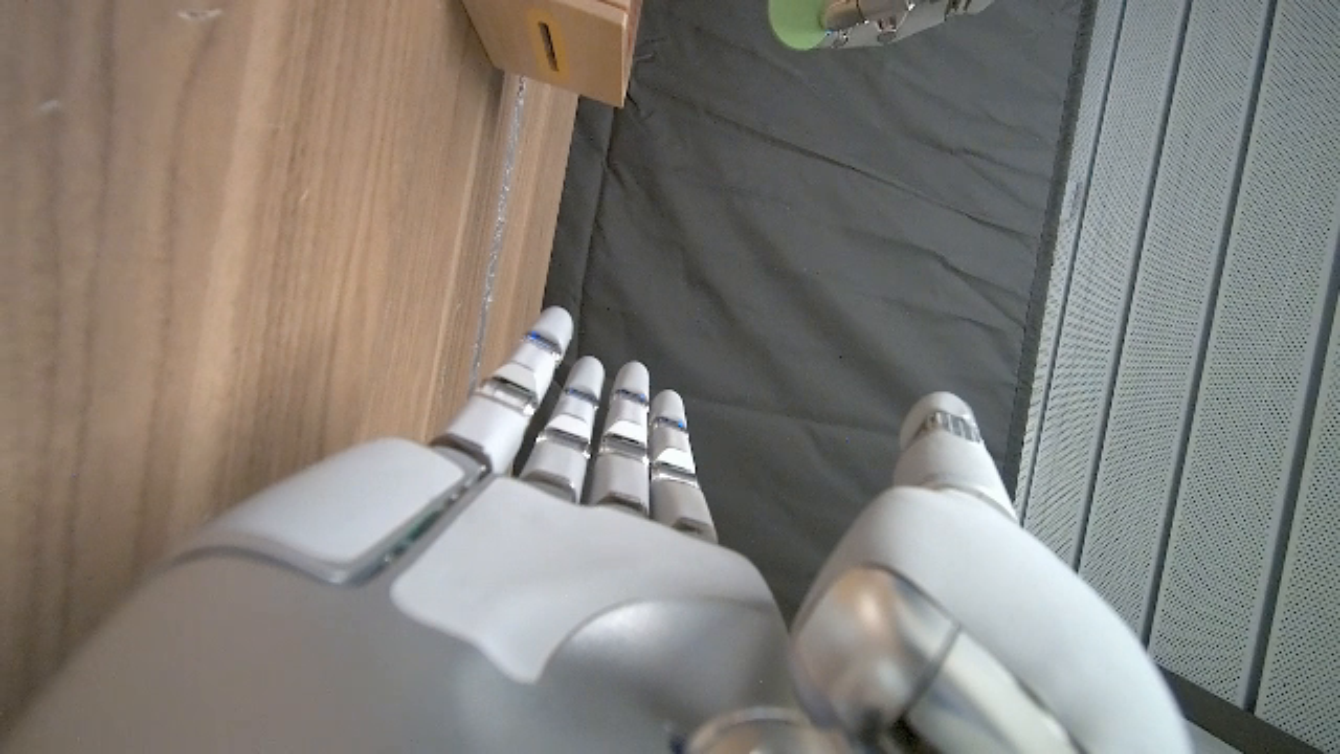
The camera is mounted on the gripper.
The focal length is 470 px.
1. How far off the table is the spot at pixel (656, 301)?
It's 16 centimeters up.
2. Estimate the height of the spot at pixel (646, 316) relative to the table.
It's 15 centimeters up.
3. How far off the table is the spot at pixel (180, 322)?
It's 0 centimeters up.
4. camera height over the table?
It's 12 centimeters up.
